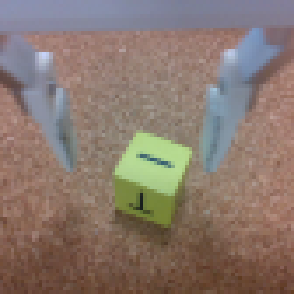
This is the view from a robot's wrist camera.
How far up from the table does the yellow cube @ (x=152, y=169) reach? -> roughly 3.7 cm
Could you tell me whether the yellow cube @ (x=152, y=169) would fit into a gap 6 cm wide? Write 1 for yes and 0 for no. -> 1
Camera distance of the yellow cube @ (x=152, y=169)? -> roughly 19.4 cm
